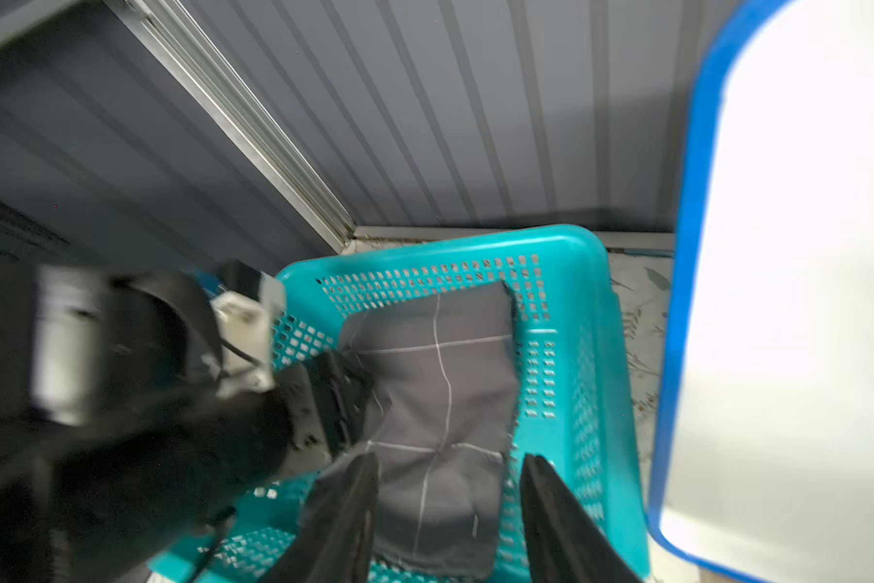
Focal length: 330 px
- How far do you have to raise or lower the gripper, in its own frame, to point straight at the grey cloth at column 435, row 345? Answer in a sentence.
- Shift 7.4 cm down.
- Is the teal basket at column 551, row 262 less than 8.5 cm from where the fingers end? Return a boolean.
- false
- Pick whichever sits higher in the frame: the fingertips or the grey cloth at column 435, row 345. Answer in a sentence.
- In the frame, the grey cloth at column 435, row 345 appears higher than the fingertips.
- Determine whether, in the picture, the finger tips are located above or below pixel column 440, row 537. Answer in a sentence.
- In the picture, the finger tips are above pixel column 440, row 537.
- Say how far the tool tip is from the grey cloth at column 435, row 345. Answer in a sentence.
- It measures 17.9 cm.
